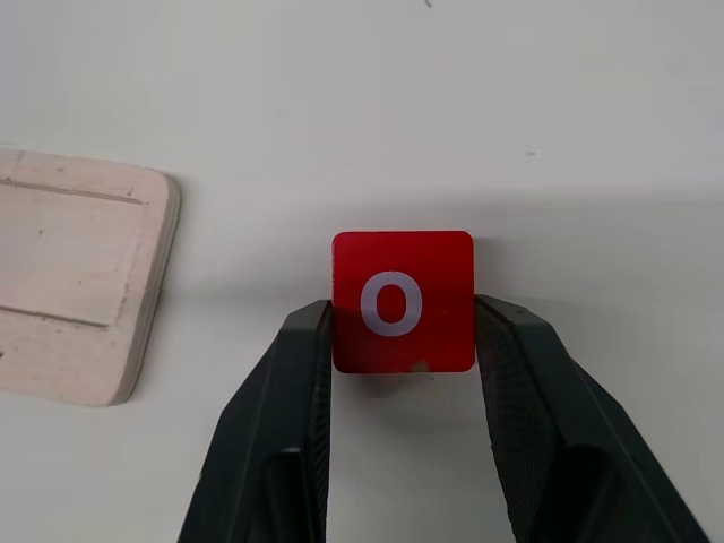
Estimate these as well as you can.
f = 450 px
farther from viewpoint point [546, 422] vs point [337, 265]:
Point [337, 265].
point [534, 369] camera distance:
6.7 centimeters.
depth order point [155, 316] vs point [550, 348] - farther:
Point [155, 316].
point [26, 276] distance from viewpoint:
12.5 centimeters.
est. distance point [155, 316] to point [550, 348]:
10.2 centimeters.
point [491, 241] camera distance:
12.5 centimeters.
